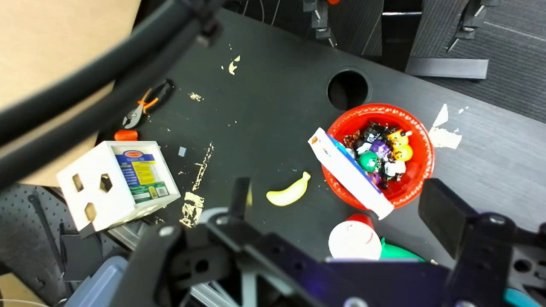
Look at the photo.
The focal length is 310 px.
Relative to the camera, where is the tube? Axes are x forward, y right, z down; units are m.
(0.499, 0.119, 0.030)
